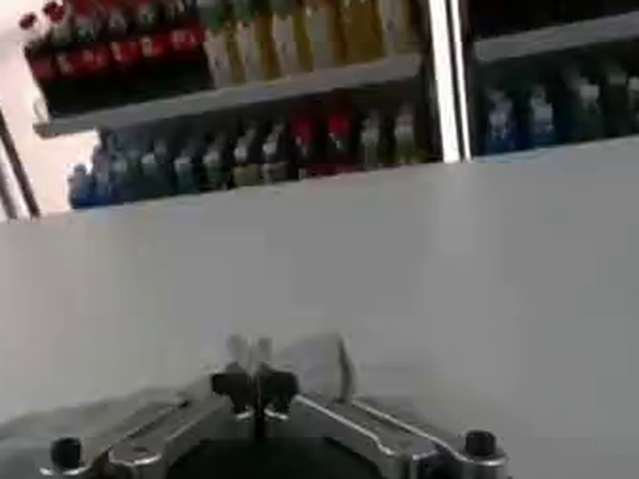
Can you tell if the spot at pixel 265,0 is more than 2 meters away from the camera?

No.

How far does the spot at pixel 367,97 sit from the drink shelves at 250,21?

0.34 meters.

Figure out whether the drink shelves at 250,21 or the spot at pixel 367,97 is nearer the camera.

The drink shelves at 250,21.

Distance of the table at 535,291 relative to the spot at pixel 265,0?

1.08 meters.

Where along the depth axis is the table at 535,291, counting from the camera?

0.38 meters.

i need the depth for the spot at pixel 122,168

1.45 meters.

